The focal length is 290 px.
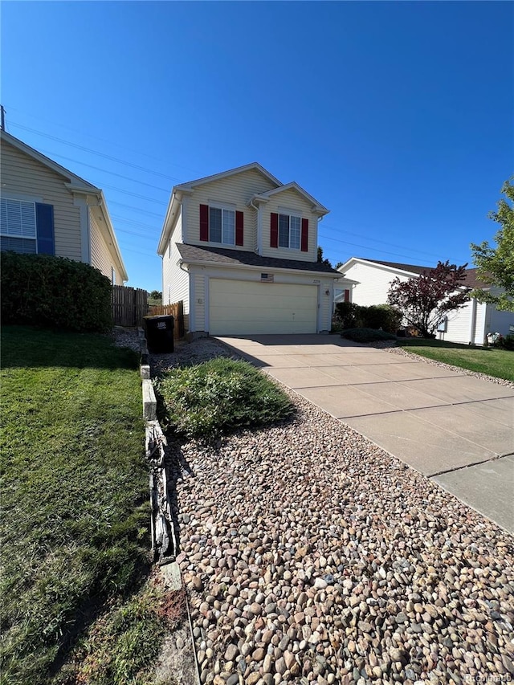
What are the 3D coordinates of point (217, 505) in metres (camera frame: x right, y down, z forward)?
(-0.33, 1.36, 2.41)

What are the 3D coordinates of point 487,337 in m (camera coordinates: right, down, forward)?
(13.23, -0.28, 16.56)

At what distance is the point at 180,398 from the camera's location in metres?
4.15

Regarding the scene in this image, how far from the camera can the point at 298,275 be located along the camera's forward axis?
42.1ft

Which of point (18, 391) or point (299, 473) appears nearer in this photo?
point (299, 473)

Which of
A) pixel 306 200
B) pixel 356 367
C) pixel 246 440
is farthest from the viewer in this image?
pixel 306 200

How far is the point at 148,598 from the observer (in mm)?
1646

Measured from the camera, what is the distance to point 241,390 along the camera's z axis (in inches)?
169

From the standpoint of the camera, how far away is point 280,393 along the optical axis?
476cm

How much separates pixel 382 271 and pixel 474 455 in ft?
64.9

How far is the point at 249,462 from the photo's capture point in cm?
304

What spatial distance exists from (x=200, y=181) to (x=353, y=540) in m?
13.3

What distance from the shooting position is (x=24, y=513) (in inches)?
78.9

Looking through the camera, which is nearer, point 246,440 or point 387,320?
point 246,440

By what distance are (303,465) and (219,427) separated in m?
1.13

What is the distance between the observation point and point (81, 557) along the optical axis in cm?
178

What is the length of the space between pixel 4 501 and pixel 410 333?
17.9 m

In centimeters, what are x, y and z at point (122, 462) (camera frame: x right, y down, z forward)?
(-124, 111, 267)

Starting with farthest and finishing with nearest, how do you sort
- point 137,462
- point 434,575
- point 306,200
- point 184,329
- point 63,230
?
1. point 306,200
2. point 184,329
3. point 63,230
4. point 137,462
5. point 434,575

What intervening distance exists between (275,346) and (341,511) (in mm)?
7329

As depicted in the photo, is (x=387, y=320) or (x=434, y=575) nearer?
(x=434, y=575)

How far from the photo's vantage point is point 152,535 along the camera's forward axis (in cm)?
203

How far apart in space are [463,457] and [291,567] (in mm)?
2597
